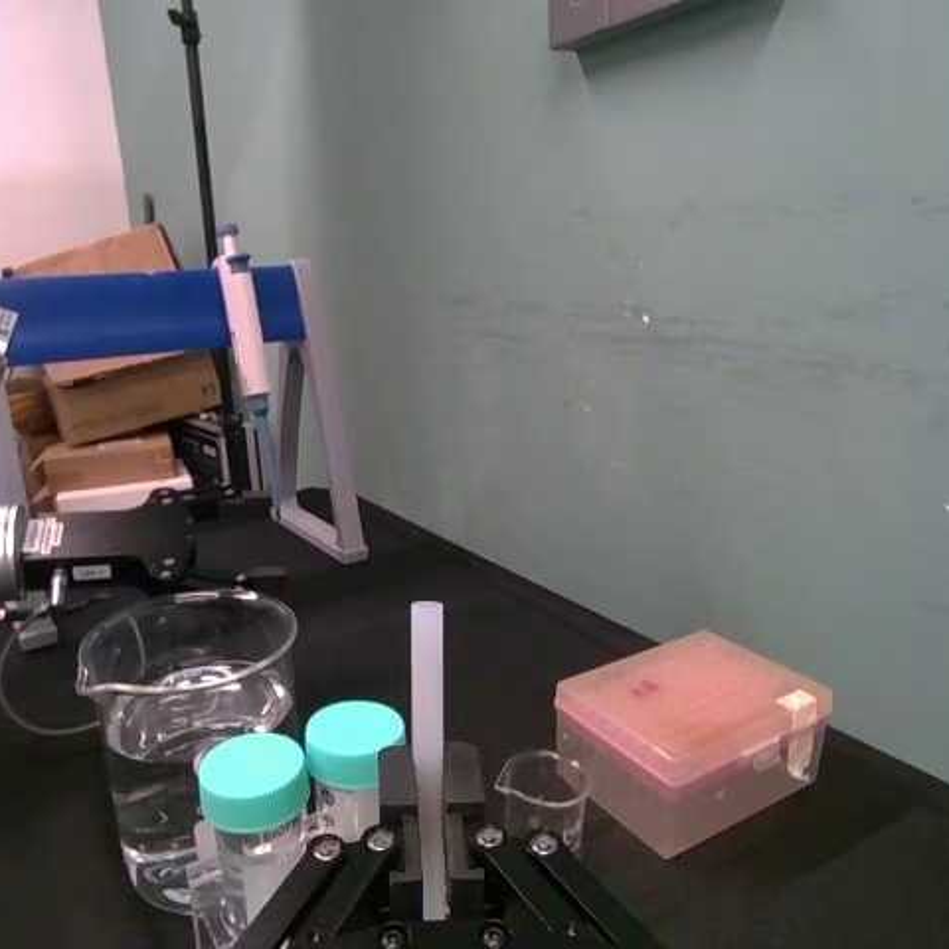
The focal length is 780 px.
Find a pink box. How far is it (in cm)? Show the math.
Pixel: (692, 732)
Endpoints: (656, 647), (746, 817)
Apparent size = sqrt((746 - 656)**2 + (817 - 647)**2) = 192 px
Actual size ~ 9.4 cm
Depth = focal length * actual size / apparent size = 780 * 9.4 / 192 = 38.2 cm
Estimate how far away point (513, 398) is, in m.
1.071
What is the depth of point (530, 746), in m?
0.450
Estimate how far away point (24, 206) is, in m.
2.355
